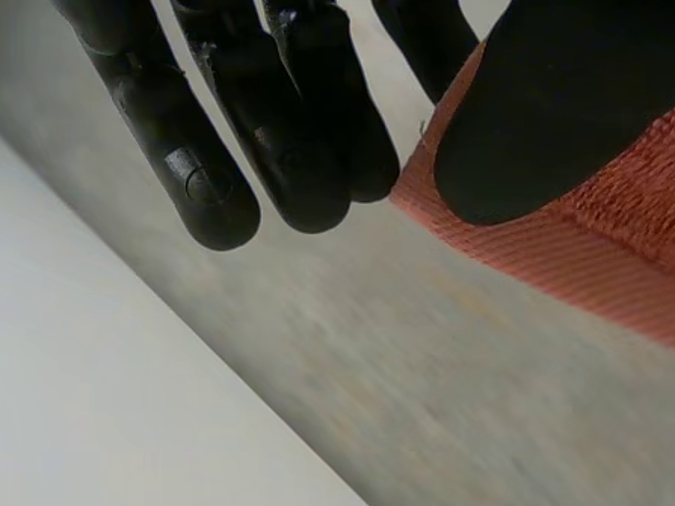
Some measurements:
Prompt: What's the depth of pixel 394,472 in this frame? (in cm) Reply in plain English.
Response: The distance between the lens and pixel 394,472 is 57.5 cm.

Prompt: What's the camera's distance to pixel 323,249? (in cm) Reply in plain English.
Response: Measured from the camera, pixel 323,249 is 66.3 cm away.

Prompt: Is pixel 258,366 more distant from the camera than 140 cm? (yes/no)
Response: No

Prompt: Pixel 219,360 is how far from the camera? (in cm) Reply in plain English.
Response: The distance between the lens and pixel 219,360 is 69.7 cm.

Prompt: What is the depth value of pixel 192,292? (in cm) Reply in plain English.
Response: Pixel 192,292 lies at roughly 74.6 cm from the camera.

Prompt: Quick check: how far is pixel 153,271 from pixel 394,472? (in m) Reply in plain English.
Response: Between pixel 153,271 and pixel 394,472, the distance is 0.408 m.

